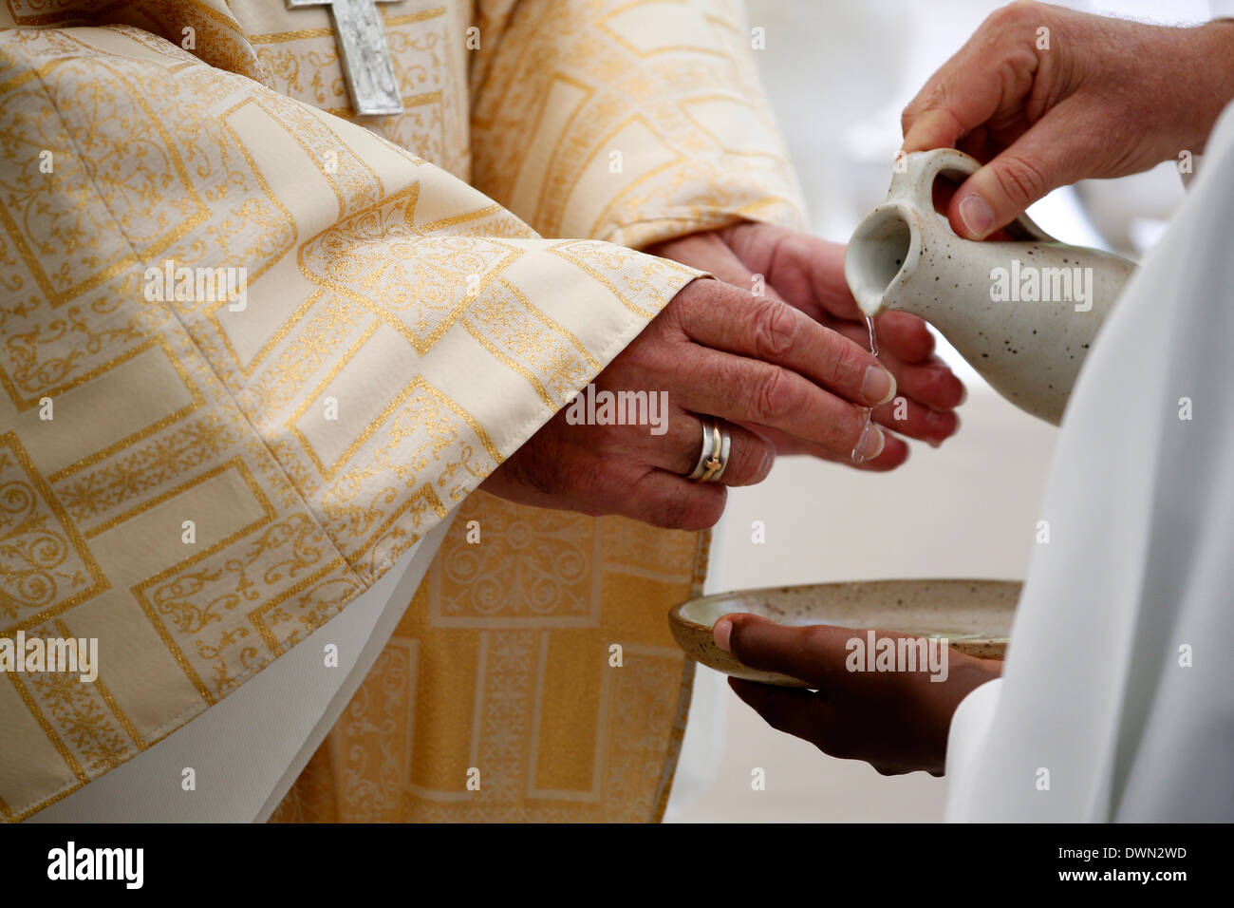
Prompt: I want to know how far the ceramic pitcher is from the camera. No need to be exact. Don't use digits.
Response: seventy-two centimetres

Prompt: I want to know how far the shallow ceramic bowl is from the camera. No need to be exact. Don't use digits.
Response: eighty-four centimetres

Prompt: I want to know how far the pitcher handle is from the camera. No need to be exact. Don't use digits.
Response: seventy-four centimetres

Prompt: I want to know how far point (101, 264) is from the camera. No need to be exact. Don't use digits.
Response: sixty-eight centimetres

